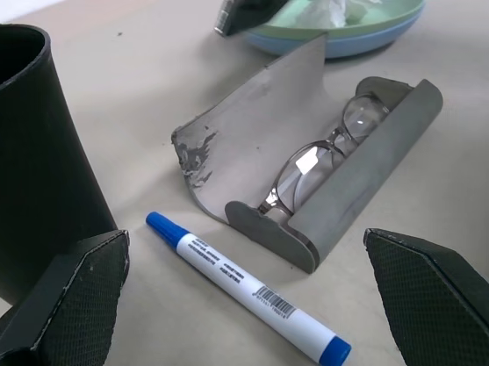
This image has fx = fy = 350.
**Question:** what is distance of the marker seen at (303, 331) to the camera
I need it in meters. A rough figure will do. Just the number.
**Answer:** 0.14

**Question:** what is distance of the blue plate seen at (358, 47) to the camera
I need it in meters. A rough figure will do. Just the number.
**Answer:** 0.30

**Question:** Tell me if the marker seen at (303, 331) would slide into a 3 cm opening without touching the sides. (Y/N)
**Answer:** Y

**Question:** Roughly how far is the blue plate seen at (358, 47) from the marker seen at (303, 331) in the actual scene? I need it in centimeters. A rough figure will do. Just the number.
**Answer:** 26

